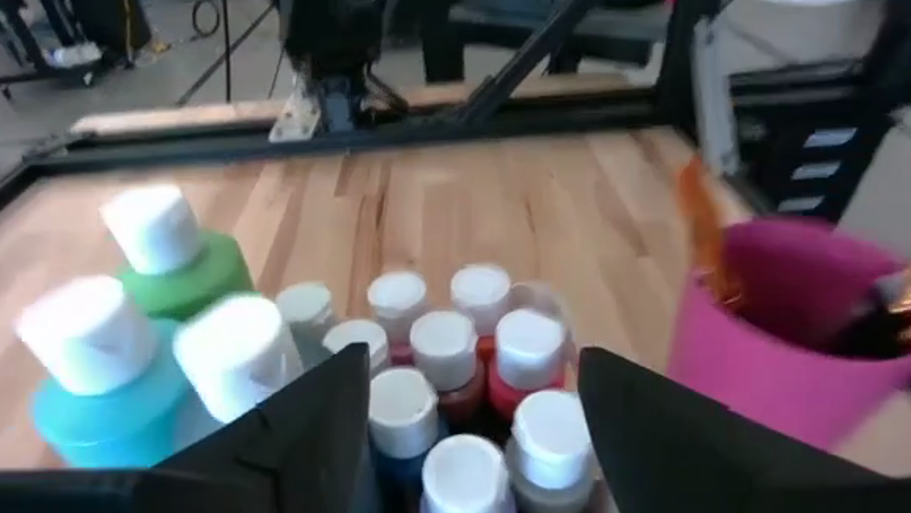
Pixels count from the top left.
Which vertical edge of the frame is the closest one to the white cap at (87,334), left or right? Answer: left
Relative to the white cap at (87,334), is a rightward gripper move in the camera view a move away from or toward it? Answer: away from
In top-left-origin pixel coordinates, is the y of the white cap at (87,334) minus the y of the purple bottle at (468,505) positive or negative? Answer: negative
